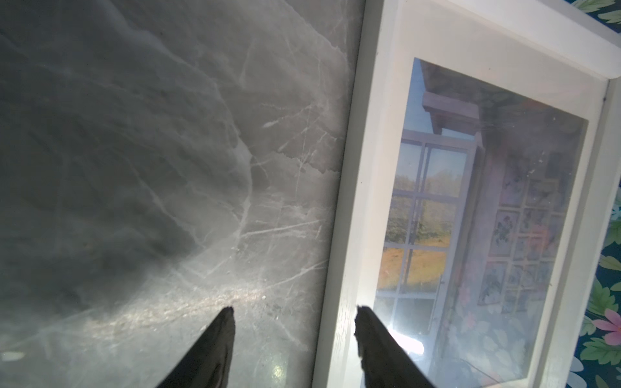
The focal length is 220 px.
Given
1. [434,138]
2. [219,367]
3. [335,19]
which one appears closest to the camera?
[219,367]

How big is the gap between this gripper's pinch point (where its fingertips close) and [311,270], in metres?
0.08

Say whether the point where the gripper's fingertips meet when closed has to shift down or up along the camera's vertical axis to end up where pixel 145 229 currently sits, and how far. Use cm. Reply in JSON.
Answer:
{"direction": "up", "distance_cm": 3.7}

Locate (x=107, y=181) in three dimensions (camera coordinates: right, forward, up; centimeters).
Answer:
(-7.9, 8.9, 0.6)

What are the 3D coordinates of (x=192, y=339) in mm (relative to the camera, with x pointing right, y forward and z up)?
(-60, 122, -76)

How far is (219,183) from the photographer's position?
11.7 cm

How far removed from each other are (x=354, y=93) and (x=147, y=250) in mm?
161

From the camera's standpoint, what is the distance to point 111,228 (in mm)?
92

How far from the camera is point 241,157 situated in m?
0.12

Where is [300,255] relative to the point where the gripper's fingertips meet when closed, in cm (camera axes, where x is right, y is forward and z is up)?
(0.2, 6.8, 1.0)

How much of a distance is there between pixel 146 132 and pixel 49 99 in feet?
0.09

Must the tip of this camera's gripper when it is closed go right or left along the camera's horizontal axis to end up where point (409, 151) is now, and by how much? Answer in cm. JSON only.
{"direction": "right", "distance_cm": 9.2}

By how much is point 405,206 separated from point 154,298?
18.7 cm

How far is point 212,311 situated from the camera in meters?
0.13

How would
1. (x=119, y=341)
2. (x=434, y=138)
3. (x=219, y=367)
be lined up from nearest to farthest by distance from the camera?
(x=219, y=367)
(x=119, y=341)
(x=434, y=138)

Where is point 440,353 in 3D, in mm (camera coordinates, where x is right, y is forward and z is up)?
(163, 247, -168)

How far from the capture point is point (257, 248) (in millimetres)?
139

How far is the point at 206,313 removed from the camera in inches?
4.92

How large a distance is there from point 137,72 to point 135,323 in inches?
4.19

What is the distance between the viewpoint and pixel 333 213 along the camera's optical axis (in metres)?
0.17

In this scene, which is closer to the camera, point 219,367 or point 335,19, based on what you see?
point 219,367

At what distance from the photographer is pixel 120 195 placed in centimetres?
9.2

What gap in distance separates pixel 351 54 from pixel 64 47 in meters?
0.15

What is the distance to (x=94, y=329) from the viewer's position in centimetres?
9.4

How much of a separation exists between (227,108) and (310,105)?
0.185 feet

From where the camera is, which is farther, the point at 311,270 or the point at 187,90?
the point at 311,270
